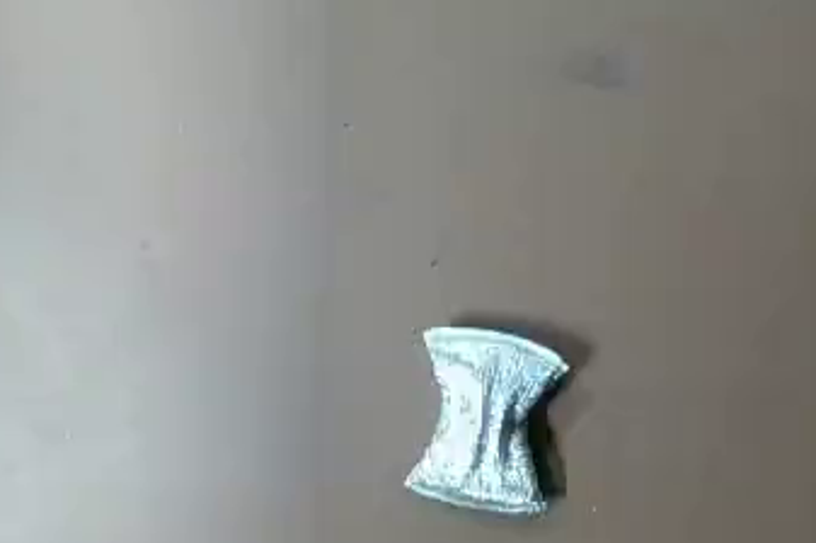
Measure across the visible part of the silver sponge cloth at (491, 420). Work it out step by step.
Real size ≈ 12.3 cm
Opposite edges: (481, 509), (502, 331)
Size in the image = √((502 - 481)² + (509 - 331)²) = 179 px
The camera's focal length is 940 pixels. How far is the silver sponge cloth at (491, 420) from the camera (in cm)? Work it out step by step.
Distance from the camera = focal length · real size / size in the image = 940 · 12.3 / 179 = 64.6 cm
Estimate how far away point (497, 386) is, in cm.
60.6
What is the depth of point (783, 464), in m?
0.631
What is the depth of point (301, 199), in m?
0.608
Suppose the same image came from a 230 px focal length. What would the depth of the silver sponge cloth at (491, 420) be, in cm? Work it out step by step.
Distance from the camera = focal length · real size / size in the image = 230 · 12.3 / 179 = 15.8 cm
